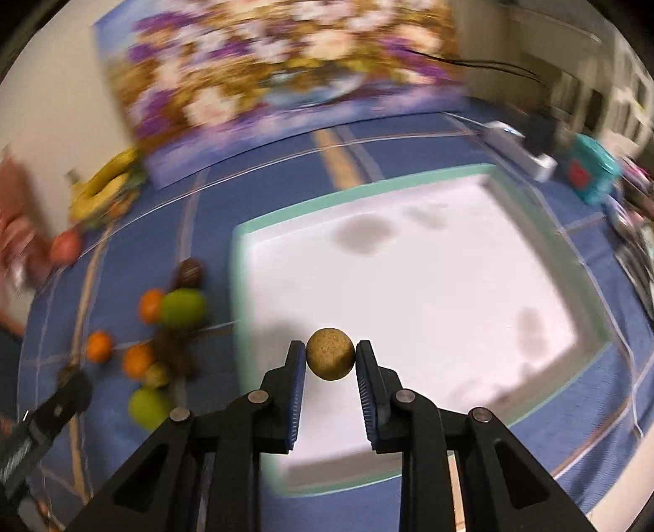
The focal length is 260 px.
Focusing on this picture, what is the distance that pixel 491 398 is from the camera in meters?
0.139

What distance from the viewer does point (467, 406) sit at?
0.140 metres

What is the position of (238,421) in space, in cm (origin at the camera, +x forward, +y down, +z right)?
(6.0, 4.4, -2.5)

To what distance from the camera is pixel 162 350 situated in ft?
0.570

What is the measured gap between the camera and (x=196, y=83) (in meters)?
0.281

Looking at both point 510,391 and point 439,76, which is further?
point 439,76

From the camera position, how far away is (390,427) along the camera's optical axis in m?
0.064

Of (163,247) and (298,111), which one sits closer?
(163,247)

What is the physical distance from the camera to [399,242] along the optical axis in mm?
224

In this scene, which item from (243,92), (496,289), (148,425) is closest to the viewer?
(148,425)

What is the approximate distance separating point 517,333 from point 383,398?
0.530ft

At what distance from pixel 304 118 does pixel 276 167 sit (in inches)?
4.75

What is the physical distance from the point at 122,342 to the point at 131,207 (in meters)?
0.262

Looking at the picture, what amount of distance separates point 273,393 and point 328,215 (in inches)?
7.72

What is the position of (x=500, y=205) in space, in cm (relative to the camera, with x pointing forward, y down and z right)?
(23.3, -7.0, 19.3)

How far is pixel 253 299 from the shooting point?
0.211 meters

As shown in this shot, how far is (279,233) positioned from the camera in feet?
0.812

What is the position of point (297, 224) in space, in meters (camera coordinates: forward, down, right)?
(0.248, -0.041, -0.029)

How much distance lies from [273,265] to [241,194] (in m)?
0.122

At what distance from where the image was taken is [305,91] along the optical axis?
0.330 meters

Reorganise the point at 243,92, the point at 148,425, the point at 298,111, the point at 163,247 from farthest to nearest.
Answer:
the point at 298,111, the point at 243,92, the point at 163,247, the point at 148,425

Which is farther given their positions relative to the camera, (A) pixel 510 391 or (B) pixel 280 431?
(A) pixel 510 391

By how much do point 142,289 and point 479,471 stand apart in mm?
322
